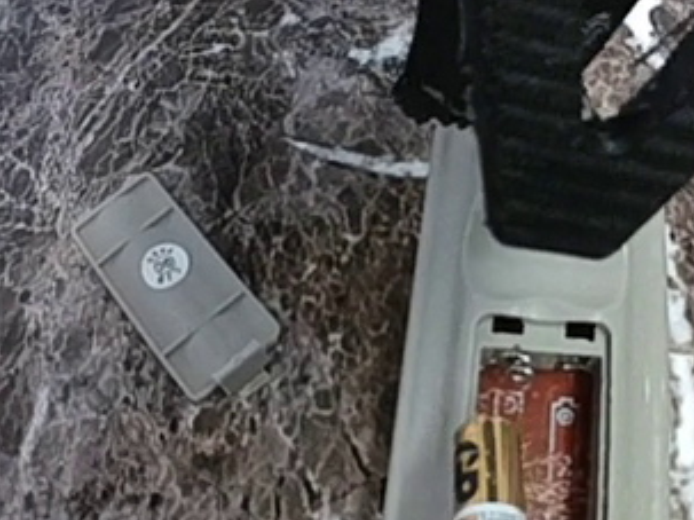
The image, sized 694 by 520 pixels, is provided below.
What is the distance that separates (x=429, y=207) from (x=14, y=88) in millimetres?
131

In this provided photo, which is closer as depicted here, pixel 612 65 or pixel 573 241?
pixel 573 241

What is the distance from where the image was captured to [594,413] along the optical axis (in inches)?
5.08

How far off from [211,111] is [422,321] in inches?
3.42

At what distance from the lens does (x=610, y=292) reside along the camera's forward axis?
5.30 inches

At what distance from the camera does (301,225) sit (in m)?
0.175

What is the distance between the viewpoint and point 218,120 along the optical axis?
19.2 centimetres

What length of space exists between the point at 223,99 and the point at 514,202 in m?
0.131

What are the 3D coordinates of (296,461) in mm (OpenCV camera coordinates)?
(-10, 39, 149)

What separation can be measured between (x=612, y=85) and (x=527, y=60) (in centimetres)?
12.8

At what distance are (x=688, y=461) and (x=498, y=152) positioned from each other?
0.096 metres

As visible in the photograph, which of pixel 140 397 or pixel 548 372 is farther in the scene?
pixel 140 397

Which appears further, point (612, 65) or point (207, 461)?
point (612, 65)

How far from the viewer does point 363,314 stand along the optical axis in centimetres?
16.3

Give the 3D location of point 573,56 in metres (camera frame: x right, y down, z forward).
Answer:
(0.020, -0.018, 0.067)

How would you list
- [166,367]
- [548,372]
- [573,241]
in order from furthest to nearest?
[166,367] > [548,372] > [573,241]

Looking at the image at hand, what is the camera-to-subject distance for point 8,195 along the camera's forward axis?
19.0cm

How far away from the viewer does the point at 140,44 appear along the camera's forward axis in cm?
20.9

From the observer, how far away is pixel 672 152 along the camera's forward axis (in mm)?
73

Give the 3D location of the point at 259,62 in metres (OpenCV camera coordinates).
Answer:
(-0.023, -0.051, 0.200)

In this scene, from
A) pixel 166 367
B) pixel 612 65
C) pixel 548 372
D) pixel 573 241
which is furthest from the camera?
pixel 612 65

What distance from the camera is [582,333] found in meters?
0.134
